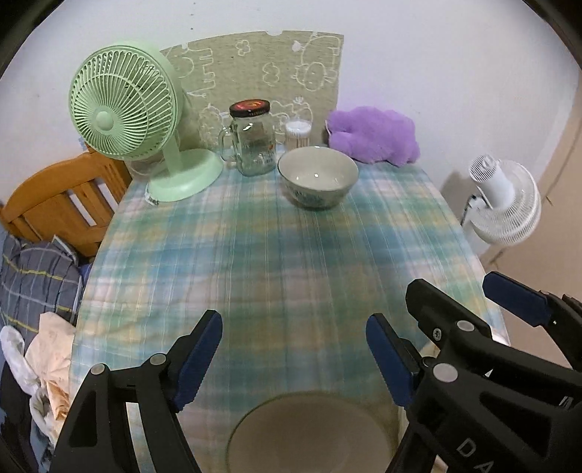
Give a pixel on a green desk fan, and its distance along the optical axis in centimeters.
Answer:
[123, 104], 20.0 centimeters

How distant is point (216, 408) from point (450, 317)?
9.54 inches

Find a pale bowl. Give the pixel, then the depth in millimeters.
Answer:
(317, 179), 384 millimeters

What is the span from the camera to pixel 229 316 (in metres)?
0.26

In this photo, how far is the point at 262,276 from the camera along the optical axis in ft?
0.97

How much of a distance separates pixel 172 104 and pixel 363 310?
370 mm

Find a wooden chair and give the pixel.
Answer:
(63,201)

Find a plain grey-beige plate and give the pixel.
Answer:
(313, 436)

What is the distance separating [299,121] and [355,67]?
7.14 inches

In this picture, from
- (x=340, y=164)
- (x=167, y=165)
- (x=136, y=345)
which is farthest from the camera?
(x=167, y=165)

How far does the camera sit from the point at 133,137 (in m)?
0.25

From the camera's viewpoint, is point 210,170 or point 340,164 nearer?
point 340,164

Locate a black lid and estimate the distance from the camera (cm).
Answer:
(249, 108), 33.3 cm

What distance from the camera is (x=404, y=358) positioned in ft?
0.22

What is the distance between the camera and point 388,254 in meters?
0.32

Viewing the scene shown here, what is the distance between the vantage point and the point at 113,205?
56.4 centimetres

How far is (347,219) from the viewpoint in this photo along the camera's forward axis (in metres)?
0.36

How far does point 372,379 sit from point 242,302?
183 millimetres

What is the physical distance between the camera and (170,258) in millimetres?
313

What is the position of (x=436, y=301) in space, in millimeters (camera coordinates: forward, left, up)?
(79, -62, -26)

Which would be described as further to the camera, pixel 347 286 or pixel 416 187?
pixel 416 187

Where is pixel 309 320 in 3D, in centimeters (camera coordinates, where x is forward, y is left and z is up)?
(25.8, -2.2, -10.0)

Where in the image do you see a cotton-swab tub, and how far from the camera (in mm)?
(299,134), 424 mm
